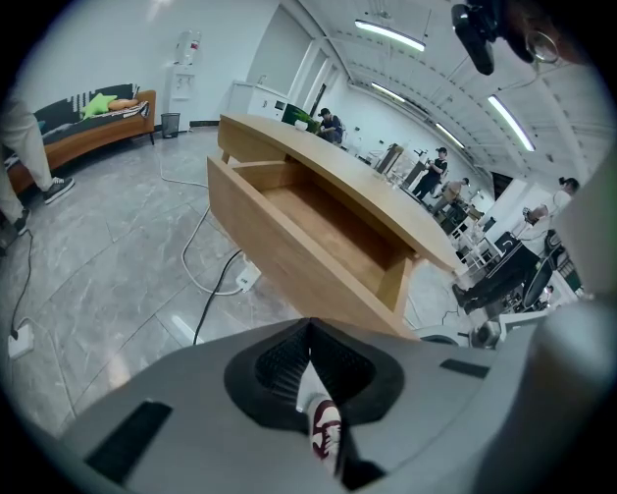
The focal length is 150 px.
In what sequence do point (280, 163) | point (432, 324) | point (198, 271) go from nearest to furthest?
1. point (280, 163)
2. point (198, 271)
3. point (432, 324)

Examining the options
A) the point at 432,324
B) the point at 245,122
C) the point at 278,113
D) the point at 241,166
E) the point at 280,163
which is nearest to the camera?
the point at 241,166

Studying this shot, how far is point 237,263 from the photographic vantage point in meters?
0.534

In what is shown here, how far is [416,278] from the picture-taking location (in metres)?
1.003

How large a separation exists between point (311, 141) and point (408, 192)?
3.322 ft

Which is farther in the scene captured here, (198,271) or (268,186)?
(198,271)

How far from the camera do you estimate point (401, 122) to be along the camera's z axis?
320.0 centimetres

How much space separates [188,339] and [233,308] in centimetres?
16.9

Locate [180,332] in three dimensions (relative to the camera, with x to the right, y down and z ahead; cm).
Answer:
(-37.3, 25.2, 31.3)

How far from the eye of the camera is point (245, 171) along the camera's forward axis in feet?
0.780

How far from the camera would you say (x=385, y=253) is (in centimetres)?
32.5

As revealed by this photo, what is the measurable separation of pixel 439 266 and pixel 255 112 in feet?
9.386

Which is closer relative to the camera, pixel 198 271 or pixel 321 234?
pixel 321 234

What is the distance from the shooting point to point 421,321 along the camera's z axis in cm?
71.8

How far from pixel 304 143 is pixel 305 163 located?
16.0 cm

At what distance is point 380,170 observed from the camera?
5.235ft

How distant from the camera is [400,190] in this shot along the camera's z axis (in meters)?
0.565

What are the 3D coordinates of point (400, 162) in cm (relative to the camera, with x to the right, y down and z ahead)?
(33.2, -30.4, 43.6)

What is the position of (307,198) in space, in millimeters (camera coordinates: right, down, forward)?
(-2, -118, 349)

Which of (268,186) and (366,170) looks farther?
(366,170)

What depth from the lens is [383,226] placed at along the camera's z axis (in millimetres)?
354

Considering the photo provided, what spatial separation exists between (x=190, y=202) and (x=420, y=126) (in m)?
5.743

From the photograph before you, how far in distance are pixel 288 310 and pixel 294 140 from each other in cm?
54.2
